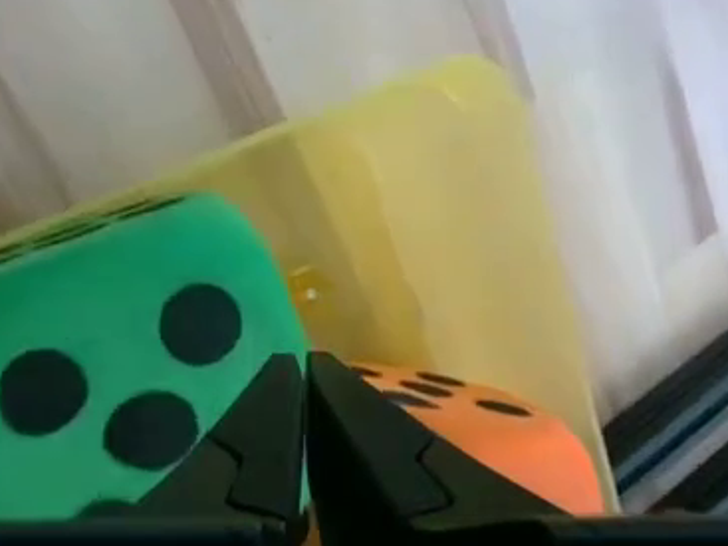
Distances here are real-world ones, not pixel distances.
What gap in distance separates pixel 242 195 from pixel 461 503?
163 mm

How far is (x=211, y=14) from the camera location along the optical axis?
0.200m

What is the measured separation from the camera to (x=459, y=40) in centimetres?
24.7

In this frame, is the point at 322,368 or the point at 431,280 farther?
the point at 431,280

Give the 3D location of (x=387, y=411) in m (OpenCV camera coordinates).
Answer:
(0.003, 0.018, 0.086)

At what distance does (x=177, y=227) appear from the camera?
0.125 metres

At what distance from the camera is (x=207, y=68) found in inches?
7.91

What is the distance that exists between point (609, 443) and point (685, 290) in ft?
0.265

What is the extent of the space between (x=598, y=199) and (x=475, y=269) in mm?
67

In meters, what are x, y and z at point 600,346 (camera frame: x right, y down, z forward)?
(0.100, 0.032, 0.300)

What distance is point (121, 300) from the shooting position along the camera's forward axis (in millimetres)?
116

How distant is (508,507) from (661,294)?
27.8 cm

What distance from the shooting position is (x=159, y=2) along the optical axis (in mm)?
192

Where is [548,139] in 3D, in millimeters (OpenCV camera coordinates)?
(71, -53, 273)

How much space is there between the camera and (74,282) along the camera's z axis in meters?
0.112

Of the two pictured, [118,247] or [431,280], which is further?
[431,280]

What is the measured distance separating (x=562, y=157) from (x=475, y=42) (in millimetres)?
61

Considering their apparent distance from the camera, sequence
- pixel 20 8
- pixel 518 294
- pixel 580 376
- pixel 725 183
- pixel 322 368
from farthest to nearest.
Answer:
pixel 725 183 → pixel 580 376 → pixel 518 294 → pixel 20 8 → pixel 322 368

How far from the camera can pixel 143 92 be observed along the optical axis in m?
0.192

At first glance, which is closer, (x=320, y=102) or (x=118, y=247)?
(x=118, y=247)

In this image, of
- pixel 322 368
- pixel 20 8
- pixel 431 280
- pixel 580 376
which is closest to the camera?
pixel 322 368

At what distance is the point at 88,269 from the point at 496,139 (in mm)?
185

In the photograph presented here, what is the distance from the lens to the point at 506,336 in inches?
10.80
